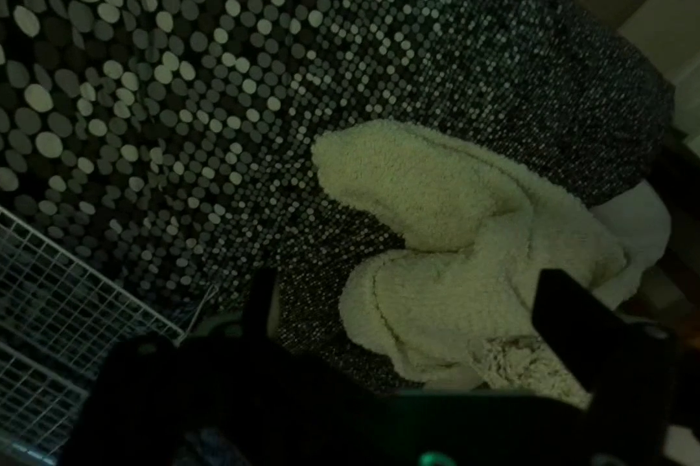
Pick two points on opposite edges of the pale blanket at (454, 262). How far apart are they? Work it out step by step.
Real span ≈ 39.5 cm
Edges: (402, 376), (503, 156)
Span in the image = √((503 - 402)² + (376 - 156)²) = 242 px
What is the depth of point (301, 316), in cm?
86.8
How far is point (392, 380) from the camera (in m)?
0.966
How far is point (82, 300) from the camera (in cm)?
102.3
